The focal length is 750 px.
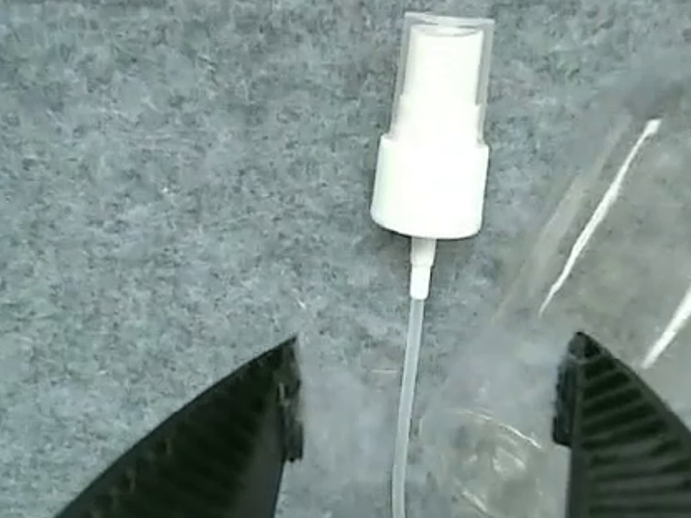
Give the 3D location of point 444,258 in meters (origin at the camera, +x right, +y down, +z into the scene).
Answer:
(0.023, 0.000, 0.174)

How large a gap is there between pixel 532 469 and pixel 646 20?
111 millimetres

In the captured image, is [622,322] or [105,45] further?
[622,322]

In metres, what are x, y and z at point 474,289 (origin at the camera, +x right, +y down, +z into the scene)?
(0.030, 0.007, 0.176)

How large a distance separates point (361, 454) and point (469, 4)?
113mm

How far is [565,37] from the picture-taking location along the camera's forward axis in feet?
0.50

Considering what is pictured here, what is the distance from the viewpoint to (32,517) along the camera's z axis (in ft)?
0.65

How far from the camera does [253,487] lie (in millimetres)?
105

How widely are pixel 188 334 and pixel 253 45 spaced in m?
0.07

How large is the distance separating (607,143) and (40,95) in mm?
121

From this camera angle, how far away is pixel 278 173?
0.17 metres

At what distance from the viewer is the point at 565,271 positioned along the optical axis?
0.567 ft

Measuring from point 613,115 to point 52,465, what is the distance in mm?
159

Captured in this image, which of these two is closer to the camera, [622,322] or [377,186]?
[377,186]

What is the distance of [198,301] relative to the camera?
17.7 centimetres

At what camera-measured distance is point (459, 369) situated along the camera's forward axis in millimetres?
184

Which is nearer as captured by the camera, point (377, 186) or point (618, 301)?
point (377, 186)

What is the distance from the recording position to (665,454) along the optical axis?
0.10m

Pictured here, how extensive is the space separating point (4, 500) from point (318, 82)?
0.14 m

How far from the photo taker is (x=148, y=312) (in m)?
0.18

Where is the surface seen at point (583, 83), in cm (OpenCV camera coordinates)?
(5.0, -3.6, 15.6)
